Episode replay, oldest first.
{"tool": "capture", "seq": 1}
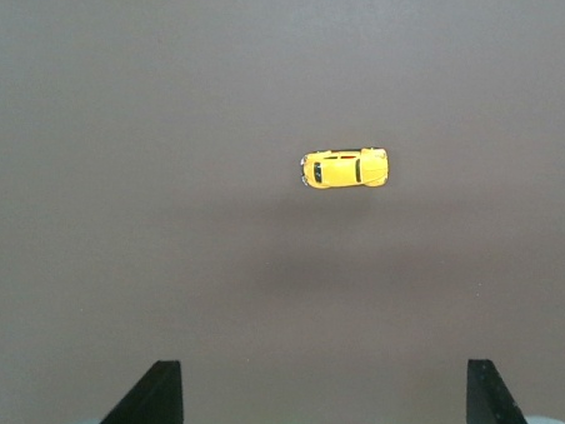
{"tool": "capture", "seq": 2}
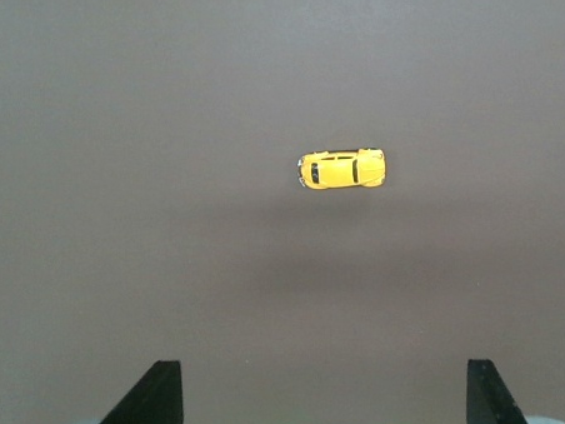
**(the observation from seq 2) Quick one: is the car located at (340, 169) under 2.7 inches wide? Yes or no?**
Yes

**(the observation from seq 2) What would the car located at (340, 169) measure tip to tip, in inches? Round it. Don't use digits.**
Four inches

